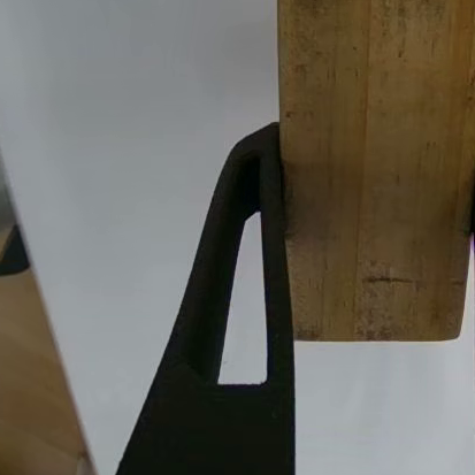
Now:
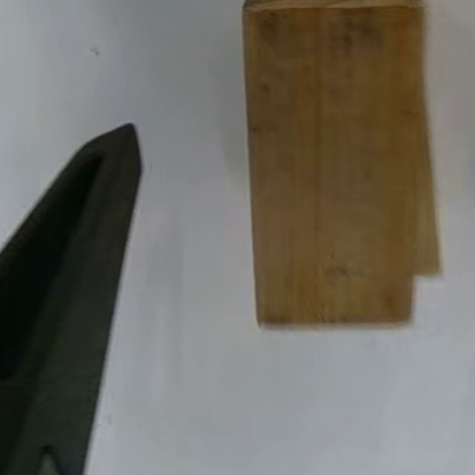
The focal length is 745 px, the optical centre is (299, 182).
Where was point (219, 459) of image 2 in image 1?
[316, 410]
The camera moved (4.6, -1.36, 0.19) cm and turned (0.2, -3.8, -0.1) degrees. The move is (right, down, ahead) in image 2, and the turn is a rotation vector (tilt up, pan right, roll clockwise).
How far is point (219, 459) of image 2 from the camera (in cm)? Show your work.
Same point in image 1: (316, 410)
Lens distortion: small
With the camera's turn undone = (316, 410) rotated by (-0.2, 3.8, 0.1) degrees = (365, 414)
Parallax in x = 365 - 219 = 146 px
Pixels from centre = 365 - 299 = 66 px
Depth = (focal length * move right - pixels from centre * move ahead) / parallax = (745 * 4.6 - 66 * 0.19) / 146 = (3427 - 12.54) / 146 = 3414.46 / 146 = 23.4 cm
